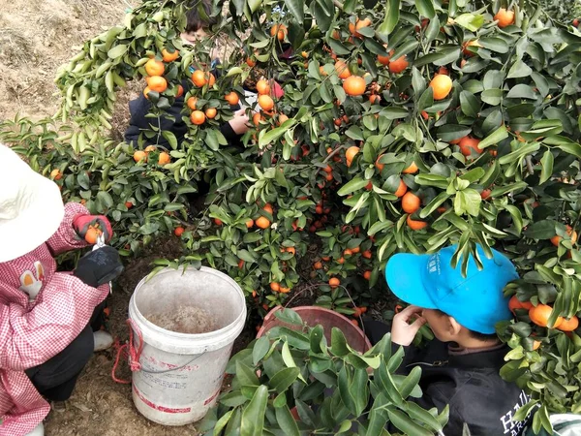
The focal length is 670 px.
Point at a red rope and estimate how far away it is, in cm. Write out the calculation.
Location: (130, 355)
Edge pixels: (121, 383), (135, 324)
Apparent size = sqrt((135 - 121)^2 + (383 - 324)^2) = 61 px
Physical size: about 15.7 cm
Depth = focal length * physical size / apparent size = 670 * 15.7 / 61 = 172.4 cm
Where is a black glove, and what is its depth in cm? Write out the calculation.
Location: (99, 266)
Edge pixels: (76, 276), (119, 258)
Apparent size = sqrt((119 - 76)^2 + (276 - 258)^2) = 47 px
Physical size: about 11.7 cm
Depth = focal length * physical size / apparent size = 670 * 11.7 / 47 = 166.8 cm
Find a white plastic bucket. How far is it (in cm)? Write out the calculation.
Location: (183, 356)
Edge pixels: (166, 423), (202, 266)
Apparent size = sqrt((202 - 166)^2 + (423 - 266)^2) = 161 px
Physical size: about 43.4 cm
Depth = focal length * physical size / apparent size = 670 * 43.4 / 161 = 180.6 cm
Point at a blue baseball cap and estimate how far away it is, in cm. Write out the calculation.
Location: (453, 287)
Edge pixels: (385, 270), (507, 298)
Apparent size = sqrt((507 - 385)^2 + (298 - 270)^2) = 125 px
Physical size: about 27.2 cm
Depth = focal length * physical size / apparent size = 670 * 27.2 / 125 = 145.8 cm
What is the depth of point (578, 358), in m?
1.256
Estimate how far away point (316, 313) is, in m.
1.995
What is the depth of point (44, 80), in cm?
249.3
